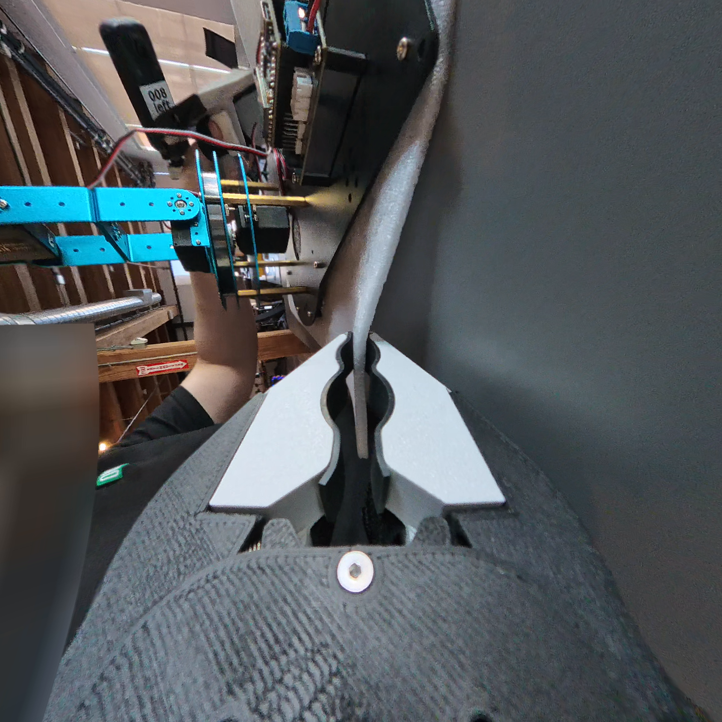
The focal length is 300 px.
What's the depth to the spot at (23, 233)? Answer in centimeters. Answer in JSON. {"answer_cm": 20}
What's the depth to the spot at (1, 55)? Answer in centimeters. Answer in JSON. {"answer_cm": 347}
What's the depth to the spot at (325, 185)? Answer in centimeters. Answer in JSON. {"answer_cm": 19}
